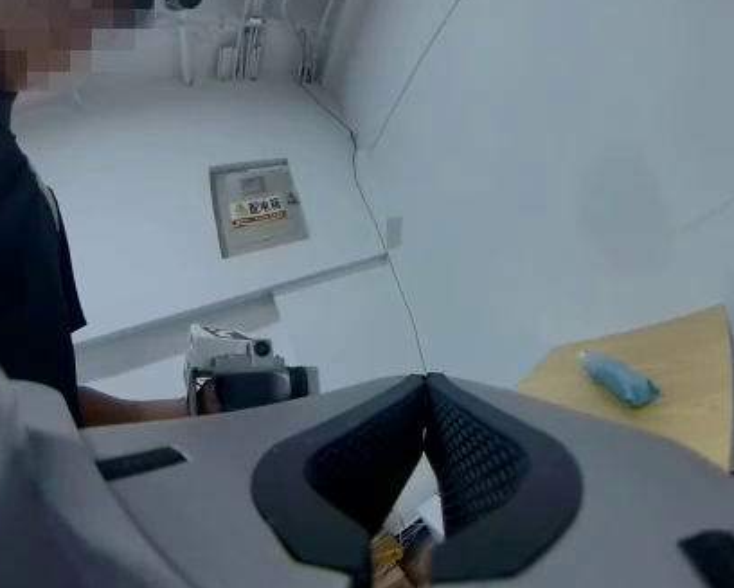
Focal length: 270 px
1. Say whether the surface at [502, 105] sits closer to the lens than the umbrella located at [619, 380] does. (Y/N)
N
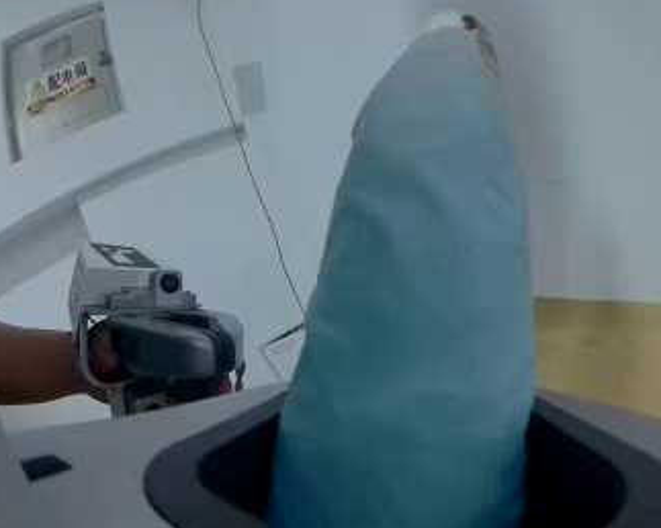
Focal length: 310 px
2. Say whether the surface at [441, 504] sits closer to the lens than the surface at [269, 316] does. (Y/N)
Y
